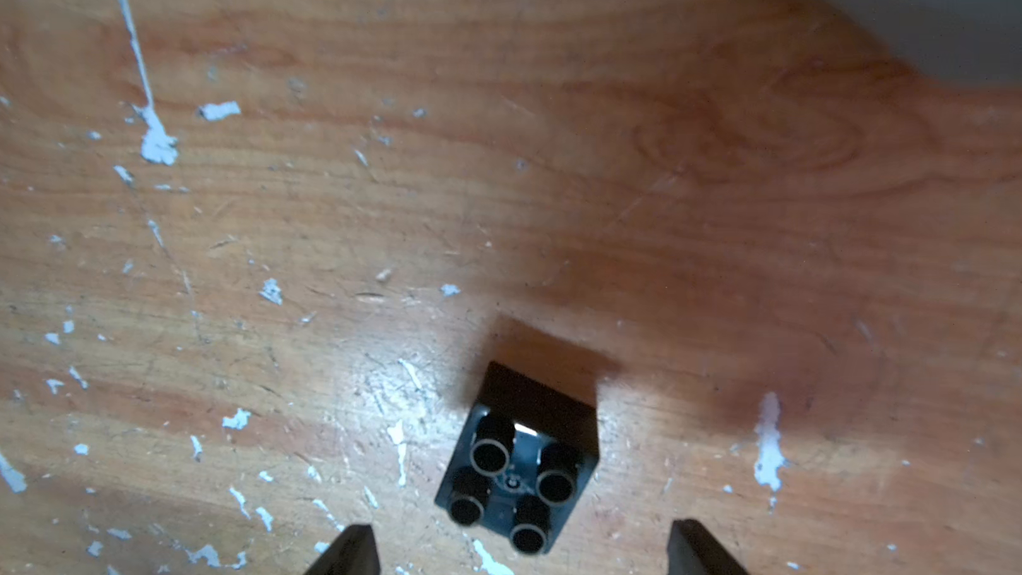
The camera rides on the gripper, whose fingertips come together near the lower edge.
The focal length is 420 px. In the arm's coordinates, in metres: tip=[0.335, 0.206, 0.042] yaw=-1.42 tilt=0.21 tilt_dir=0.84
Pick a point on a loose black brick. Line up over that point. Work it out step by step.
Loose black brick: at (519, 476)
Spot straight below the gripper: (529, 517)
Offset right in the image ≈ -0.003 m
Offset up in the image ≈ 0.009 m
Image right, in the arm's axes = (cos(yaw), sin(yaw)) = (cos(-1.42), sin(-1.42)) = (0.150, -0.989)
Image up, in the arm's axes = (-sin(yaw), cos(yaw)) = (0.989, 0.150)
Move = offset right × image right + offset up × image up = -0.003 × (0.150, -0.989) + 0.009 × (0.989, 0.150) = (0.008, 0.004) m
Goal = tip + move = (0.335, 0.206) + (0.008, 0.004) = (0.343, 0.210) m
Length of the move = √(0.008² + 0.004²) = 0.009 m
Lined up before moving (within 0.02 m)? 0.009 < 0.02, so yes
